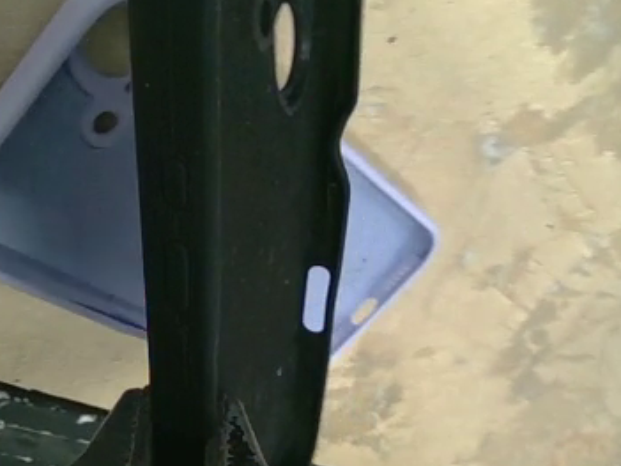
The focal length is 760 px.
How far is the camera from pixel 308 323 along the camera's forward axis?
0.639 ft

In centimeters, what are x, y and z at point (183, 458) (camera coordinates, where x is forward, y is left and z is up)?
(11.3, 2.0, -3.4)

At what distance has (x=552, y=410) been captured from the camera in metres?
0.444

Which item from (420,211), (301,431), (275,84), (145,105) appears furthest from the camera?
(420,211)

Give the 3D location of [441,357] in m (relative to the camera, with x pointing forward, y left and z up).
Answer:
(0.332, -0.055, -0.054)

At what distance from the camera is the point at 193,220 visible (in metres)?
0.099

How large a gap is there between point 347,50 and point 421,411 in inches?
9.13

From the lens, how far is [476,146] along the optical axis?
260 millimetres

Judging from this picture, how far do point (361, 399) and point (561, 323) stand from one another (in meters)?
0.121

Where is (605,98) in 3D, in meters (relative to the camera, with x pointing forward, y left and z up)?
(0.287, -0.104, 0.047)

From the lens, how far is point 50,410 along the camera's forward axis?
215 mm

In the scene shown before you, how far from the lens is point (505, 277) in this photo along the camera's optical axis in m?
0.321

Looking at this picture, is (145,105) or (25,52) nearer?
(145,105)

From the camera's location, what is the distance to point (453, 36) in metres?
0.225

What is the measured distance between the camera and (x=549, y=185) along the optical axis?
29.9 cm

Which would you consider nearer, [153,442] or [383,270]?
[153,442]

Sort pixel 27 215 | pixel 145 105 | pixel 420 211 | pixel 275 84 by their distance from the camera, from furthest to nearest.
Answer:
pixel 420 211 → pixel 27 215 → pixel 275 84 → pixel 145 105

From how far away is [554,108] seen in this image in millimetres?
273

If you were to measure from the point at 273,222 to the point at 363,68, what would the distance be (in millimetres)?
72

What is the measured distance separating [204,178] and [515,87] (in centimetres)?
17.9

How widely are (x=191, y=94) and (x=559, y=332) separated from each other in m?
0.327

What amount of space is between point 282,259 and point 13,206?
0.206 feet

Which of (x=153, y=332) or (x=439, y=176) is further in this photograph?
(x=439, y=176)
